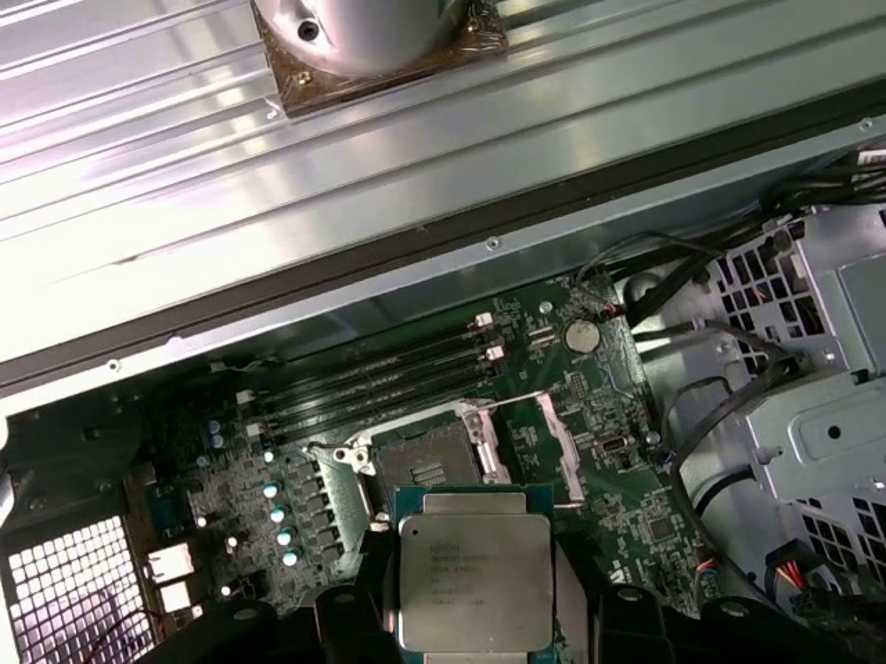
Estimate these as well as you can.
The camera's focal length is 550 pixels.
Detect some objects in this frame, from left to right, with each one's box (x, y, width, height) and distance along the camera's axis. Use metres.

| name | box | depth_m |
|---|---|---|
| green motherboard | [150, 275, 549, 339] | 0.332 |
| silver cylindrical metal part | [255, 0, 213, 76] | 0.340 |
| black cable | [575, 231, 148, 53] | 0.325 |
| black cable | [588, 213, 180, 68] | 0.321 |
| black cable | [626, 255, 84, 73] | 0.344 |
| black cable | [633, 320, 148, 34] | 0.312 |
| black cable | [695, 465, 61, 52] | 0.329 |
| black cable | [764, 566, 13, 37] | 0.297 |

